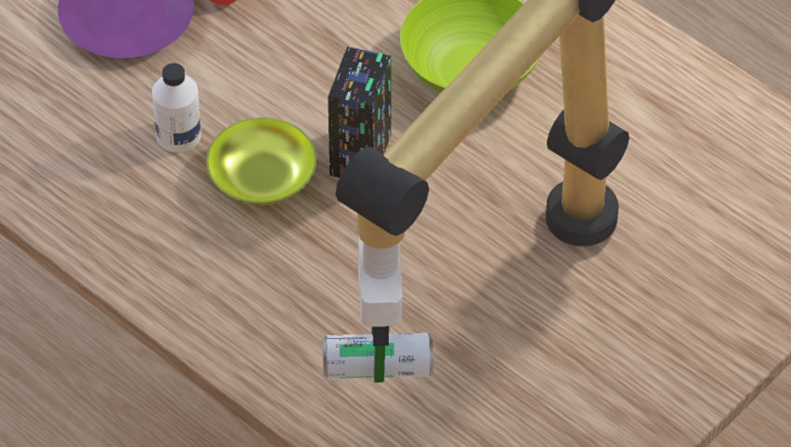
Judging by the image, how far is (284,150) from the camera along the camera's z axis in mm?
4097

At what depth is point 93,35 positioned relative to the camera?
166.35 inches

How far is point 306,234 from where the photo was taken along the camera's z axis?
4.02 m

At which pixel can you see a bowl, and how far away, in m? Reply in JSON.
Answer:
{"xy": [261, 160], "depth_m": 4.092}

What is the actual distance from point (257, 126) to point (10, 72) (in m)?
0.37

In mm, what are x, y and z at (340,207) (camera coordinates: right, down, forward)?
(-73, -22, 4048)

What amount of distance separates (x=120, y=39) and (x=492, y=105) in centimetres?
86.9

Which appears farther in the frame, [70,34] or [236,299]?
[70,34]

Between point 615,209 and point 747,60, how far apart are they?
1.16 metres

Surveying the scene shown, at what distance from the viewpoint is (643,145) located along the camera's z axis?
4.12 metres

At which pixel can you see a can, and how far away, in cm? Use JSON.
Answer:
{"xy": [361, 356], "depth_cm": 367.7}

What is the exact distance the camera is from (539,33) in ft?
11.63

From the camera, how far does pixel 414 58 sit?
4.17m

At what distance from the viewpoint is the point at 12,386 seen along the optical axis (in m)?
4.68

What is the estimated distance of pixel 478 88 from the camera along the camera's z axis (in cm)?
350.2

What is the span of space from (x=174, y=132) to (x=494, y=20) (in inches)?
19.15

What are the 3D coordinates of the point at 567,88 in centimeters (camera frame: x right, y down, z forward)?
(21.4, -16.9, 377.1)

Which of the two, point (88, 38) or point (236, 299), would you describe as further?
point (88, 38)

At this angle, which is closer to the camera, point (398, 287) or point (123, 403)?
point (398, 287)
